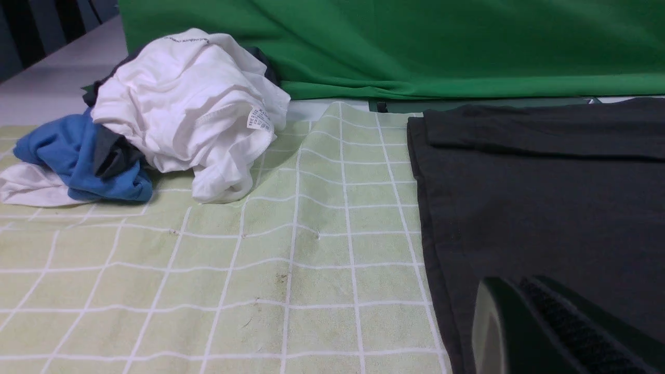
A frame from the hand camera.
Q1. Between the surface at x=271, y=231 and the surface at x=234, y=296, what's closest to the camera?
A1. the surface at x=234, y=296

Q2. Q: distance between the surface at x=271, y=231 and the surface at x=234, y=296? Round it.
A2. 7 cm

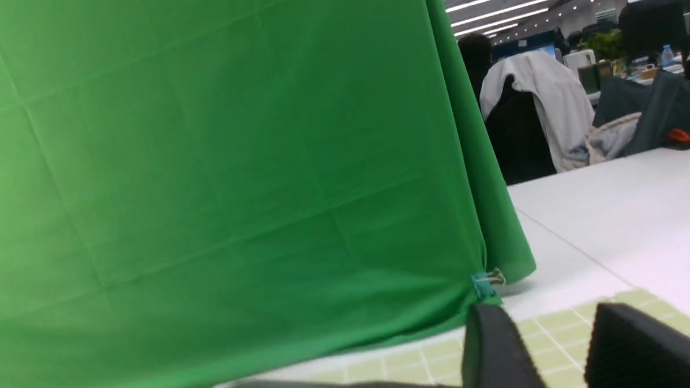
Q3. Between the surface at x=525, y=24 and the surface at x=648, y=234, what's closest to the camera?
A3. the surface at x=648, y=234

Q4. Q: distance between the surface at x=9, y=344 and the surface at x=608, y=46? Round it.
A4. 323 cm

